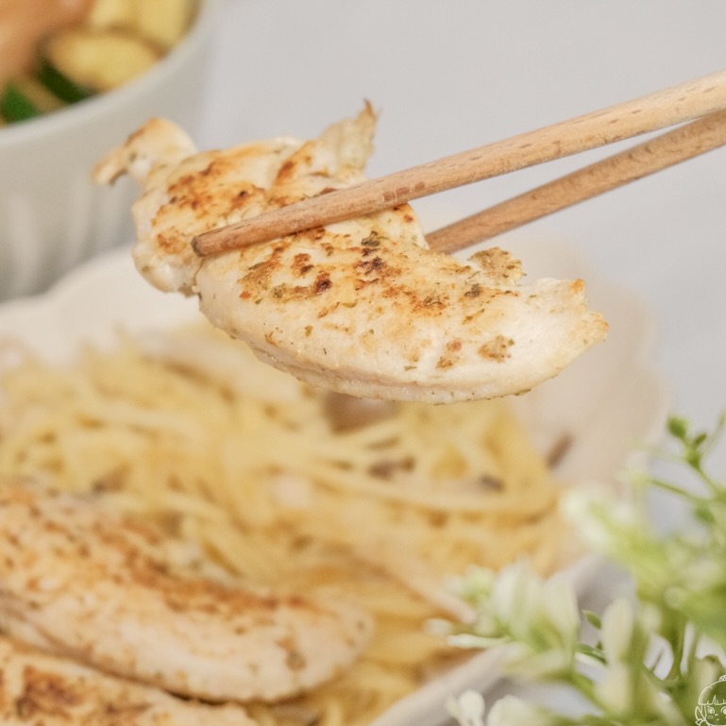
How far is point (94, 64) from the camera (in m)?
0.625
